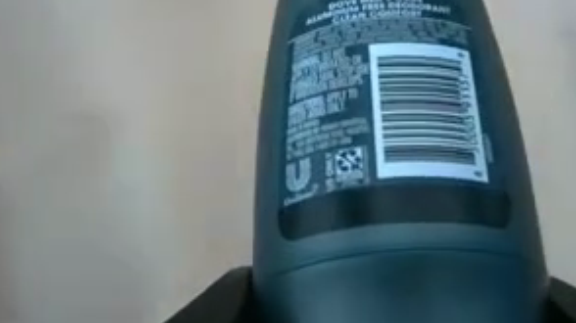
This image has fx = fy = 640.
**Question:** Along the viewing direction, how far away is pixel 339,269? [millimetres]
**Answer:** In camera coordinates, pixel 339,269 has a depth of 82 mm.

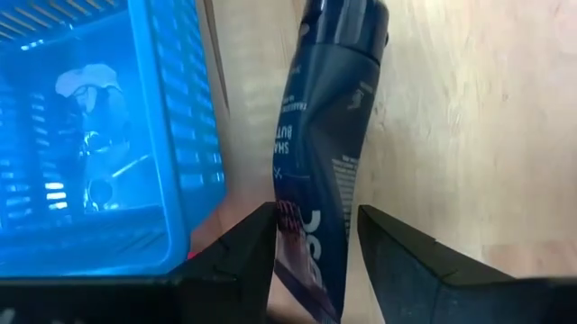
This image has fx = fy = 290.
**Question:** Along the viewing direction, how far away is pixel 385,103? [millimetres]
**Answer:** In camera coordinates, pixel 385,103 has a depth of 110 mm.

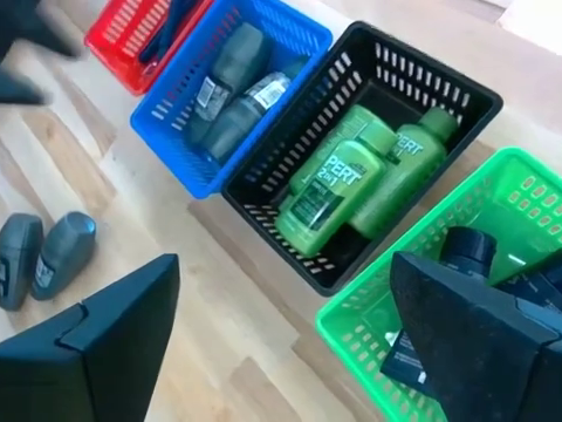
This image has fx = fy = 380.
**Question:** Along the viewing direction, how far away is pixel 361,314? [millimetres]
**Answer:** In camera coordinates, pixel 361,314 has a depth of 274 mm.

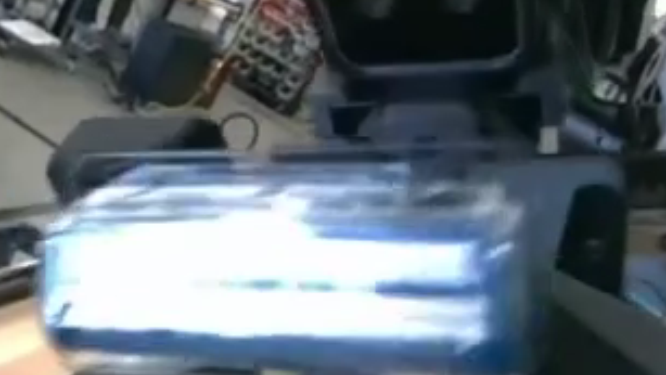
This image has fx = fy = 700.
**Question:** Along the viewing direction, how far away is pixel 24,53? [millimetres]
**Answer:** In camera coordinates, pixel 24,53 has a depth of 4251 mm.

